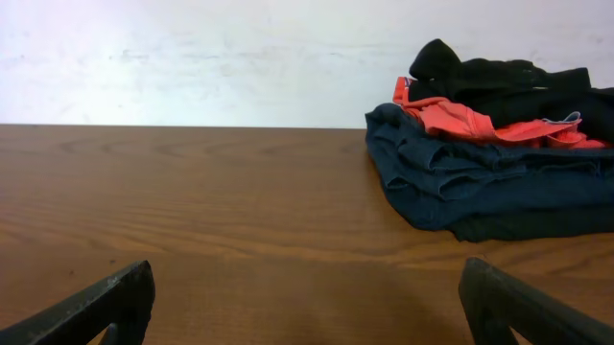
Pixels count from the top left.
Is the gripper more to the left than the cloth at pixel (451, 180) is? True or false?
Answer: true
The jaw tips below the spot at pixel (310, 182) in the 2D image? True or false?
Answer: true
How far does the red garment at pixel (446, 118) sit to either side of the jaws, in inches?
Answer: right 6.4 inches
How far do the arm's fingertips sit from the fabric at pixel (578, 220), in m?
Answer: 0.383 metres
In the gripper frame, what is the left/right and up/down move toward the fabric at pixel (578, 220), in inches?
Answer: right 11.7 inches, down 4.6 inches
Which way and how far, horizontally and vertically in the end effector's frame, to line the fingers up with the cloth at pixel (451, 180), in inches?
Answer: right 6.1 inches, down 3.0 inches
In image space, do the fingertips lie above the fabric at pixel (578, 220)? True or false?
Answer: false
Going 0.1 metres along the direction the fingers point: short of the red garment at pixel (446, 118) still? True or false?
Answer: true
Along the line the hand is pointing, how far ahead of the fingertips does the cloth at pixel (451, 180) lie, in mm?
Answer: 227 millimetres
